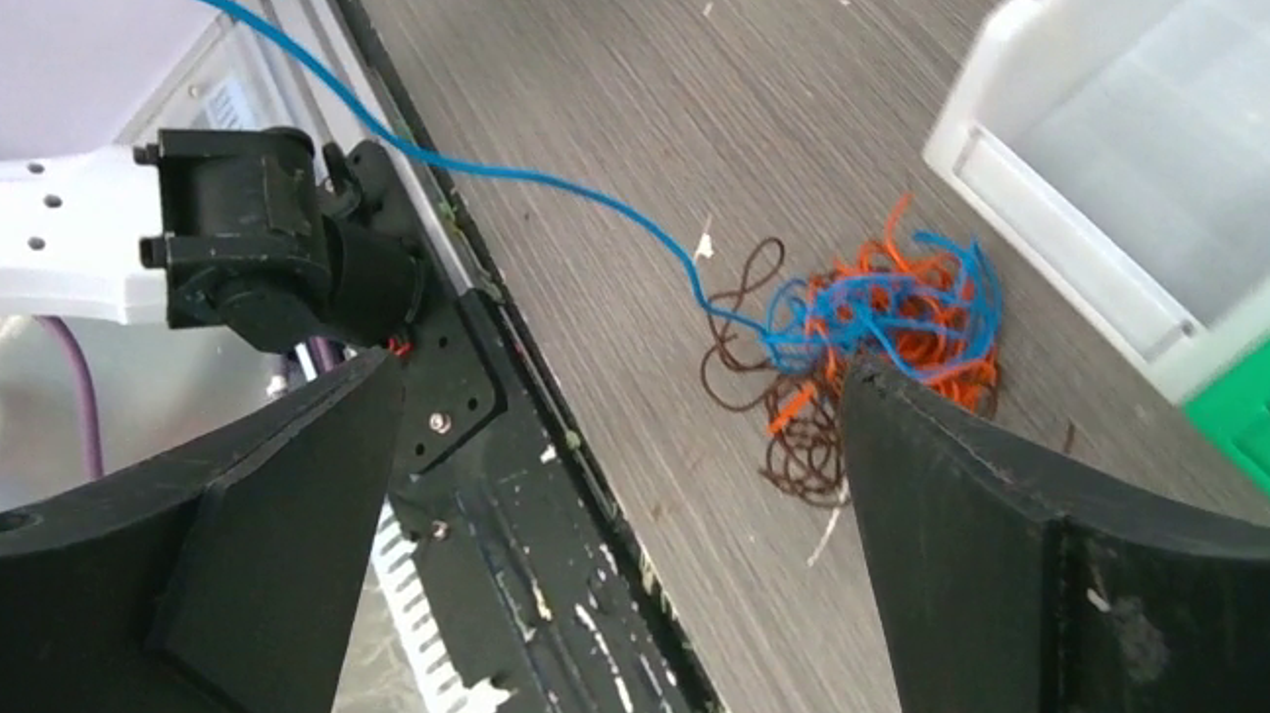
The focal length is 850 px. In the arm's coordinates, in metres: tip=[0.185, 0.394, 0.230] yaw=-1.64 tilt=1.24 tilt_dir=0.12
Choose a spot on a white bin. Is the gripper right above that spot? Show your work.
White bin: at (1204, 142)
Going straight down, the gripper lands at: (883, 469)
Error right in the image ≈ 0.125 m
Error up in the image ≈ 0.107 m
Image right, in the arm's axes = (cos(yaw), sin(yaw)) = (cos(-1.64), sin(-1.64)) = (-0.069, -0.998)
Image up, in the arm's axes = (-sin(yaw), cos(yaw)) = (0.998, -0.069)
Move = error right × image right + error up × image up = 0.125 × (-0.069, -0.998) + 0.107 × (0.998, -0.069) = (0.098, -0.132) m
Target = tip + move = (0.185, 0.394) + (0.098, -0.132) = (0.283, 0.262) m
Distance to move = √(0.098² + (-0.132)²) = 0.164 m
Lined up (within 0.02 m)? 0.164 ≥ 0.02, so no
